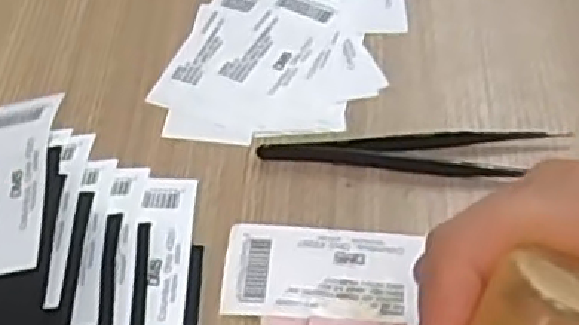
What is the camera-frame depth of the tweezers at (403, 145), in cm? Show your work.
Edges: (256, 154), (570, 133)
True span across the view: about 13.0 cm
Span in pixels = sqrt((570 - 256)^2 + (154 - 133)^2) = 315 px
Focal length: about 910 px
Depth = focal length * true span / span in pixels = 910 * 13.0 / 315 = 37.6 cm
